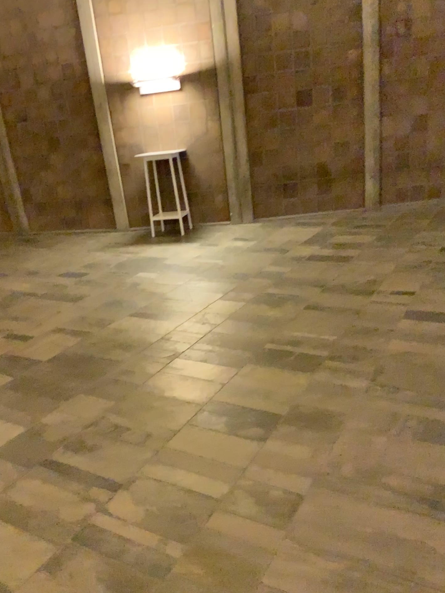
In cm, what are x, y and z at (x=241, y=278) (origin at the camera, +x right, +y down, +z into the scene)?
(19, -17, 485)

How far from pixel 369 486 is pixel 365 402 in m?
0.64

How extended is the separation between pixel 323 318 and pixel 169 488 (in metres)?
1.99

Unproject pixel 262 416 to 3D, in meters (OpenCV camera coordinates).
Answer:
(0.21, 0.63, 2.59)

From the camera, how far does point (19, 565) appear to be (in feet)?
5.99

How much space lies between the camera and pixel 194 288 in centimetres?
471

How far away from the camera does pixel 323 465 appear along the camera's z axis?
2165 mm

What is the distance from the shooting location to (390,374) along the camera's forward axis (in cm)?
284

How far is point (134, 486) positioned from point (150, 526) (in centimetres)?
26

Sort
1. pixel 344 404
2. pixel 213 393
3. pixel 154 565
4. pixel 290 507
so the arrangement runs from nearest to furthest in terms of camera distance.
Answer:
pixel 154 565 < pixel 290 507 < pixel 344 404 < pixel 213 393

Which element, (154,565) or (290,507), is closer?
(154,565)

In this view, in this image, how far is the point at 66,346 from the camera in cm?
374

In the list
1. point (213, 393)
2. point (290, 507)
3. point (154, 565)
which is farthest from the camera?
point (213, 393)

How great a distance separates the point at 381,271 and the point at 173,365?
2.37 m

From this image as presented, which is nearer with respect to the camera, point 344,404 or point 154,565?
point 154,565

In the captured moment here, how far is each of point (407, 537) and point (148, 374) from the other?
1848mm

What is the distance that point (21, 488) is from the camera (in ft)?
7.31

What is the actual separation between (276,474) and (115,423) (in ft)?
3.16

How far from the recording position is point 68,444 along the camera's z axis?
2.52 meters

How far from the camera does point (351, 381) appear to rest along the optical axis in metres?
2.82

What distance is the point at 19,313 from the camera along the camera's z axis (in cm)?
457

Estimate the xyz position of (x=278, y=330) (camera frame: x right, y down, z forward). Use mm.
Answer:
(410, 246, 3621)
